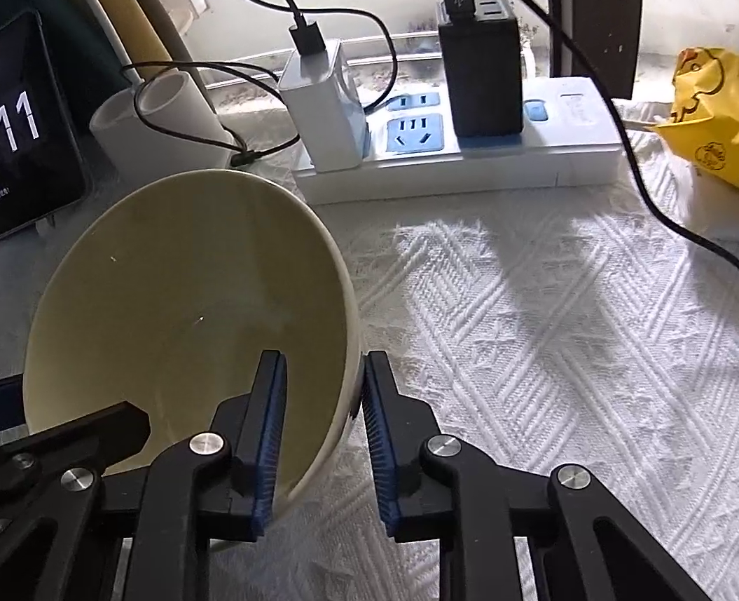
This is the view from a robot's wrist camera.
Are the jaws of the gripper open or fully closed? Open, with a visible gap
Which one is farther, camera-wise: the power strip at (x=468, y=156) or the spot at (x=7, y=297)? The spot at (x=7, y=297).
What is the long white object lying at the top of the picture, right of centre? It is a power strip with devices plugged into it.
What distance separates the spot at (x=86, y=524) from the camera? ~55 mm.
In terms of distance to the camera, which is greater: the spot at (x=26, y=196) or the spot at (x=565, y=125)? The spot at (x=26, y=196).
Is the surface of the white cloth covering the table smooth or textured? Textured
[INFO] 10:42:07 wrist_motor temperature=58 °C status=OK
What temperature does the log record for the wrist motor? 58 °C
